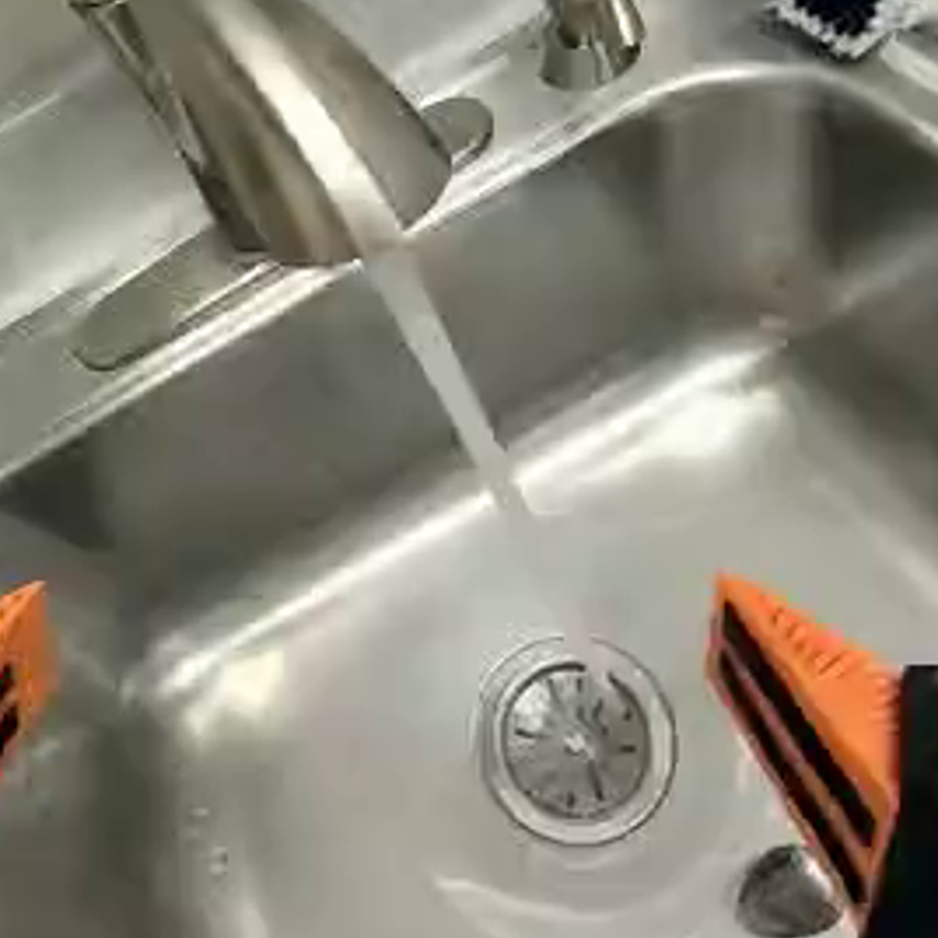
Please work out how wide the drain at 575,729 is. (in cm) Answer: 10.8cm or so.
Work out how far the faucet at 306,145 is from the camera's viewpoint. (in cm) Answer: Approximately 19.9cm.
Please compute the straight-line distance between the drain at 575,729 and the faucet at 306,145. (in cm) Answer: I'd say 41.3cm.
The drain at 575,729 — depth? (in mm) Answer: I'd say 494mm.
